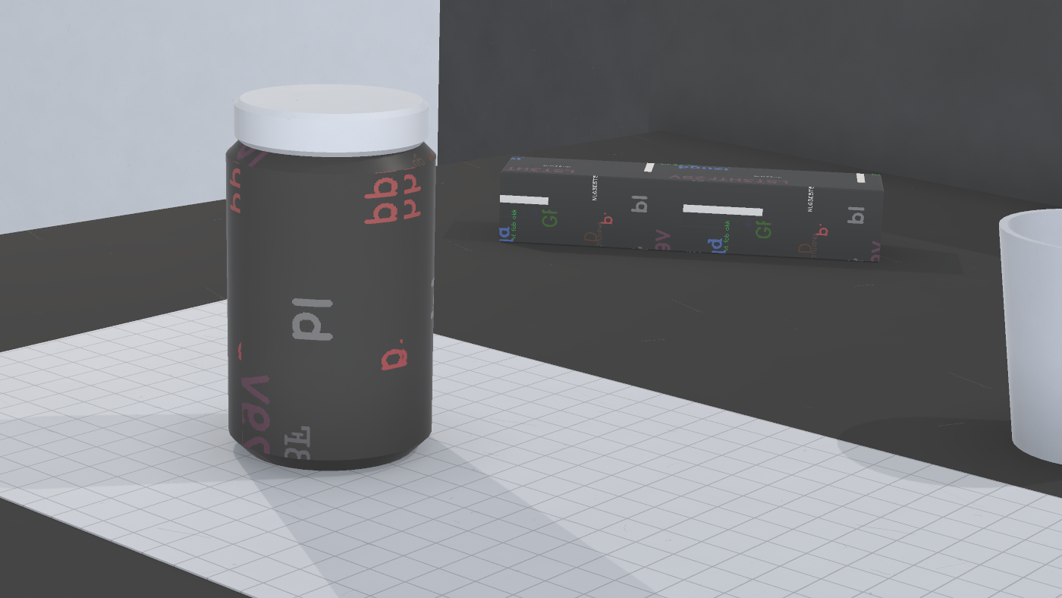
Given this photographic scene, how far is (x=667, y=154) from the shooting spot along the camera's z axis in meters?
1.367

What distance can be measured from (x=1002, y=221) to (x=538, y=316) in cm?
24.9

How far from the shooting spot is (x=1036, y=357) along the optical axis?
0.777 m

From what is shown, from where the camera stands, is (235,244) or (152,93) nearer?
(235,244)

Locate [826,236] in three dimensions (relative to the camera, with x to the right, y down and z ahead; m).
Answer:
(0.152, -0.032, 1.088)

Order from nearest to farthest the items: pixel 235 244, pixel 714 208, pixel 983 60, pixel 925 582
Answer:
pixel 925 582
pixel 235 244
pixel 714 208
pixel 983 60

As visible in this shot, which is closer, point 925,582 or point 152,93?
point 925,582

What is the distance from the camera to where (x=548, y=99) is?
2371 mm

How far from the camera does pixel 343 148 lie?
2.364 ft

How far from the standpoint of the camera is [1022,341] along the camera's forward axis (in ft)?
2.565

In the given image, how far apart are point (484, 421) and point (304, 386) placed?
9.7cm

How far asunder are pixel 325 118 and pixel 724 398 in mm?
224

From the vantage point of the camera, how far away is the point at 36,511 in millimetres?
706

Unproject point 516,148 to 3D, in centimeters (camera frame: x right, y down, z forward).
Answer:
(-1.6, -17.3, 241.9)

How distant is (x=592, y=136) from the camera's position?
2331mm

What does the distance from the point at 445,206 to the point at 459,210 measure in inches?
0.48

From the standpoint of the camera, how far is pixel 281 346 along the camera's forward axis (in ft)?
2.419

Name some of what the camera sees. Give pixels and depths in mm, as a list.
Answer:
- jar [330, 275]: 728 mm
